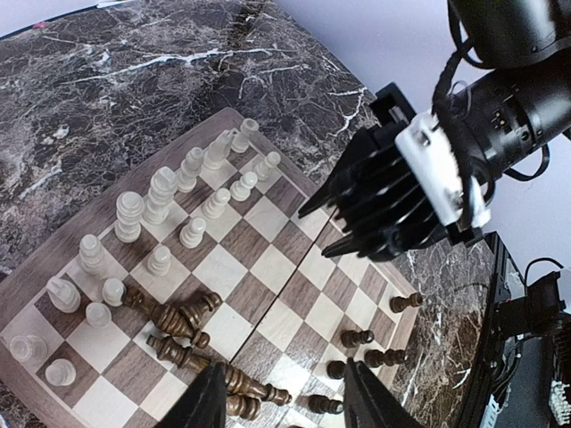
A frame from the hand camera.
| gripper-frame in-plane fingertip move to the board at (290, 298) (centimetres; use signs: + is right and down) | (+0.6, +6.3) |
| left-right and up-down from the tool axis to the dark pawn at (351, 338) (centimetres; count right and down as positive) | (+5.7, +9.7) |
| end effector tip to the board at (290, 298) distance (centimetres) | 13.6 |
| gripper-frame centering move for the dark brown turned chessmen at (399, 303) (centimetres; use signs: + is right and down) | (+11.3, +10.0) |
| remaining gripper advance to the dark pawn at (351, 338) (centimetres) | 10.7 |
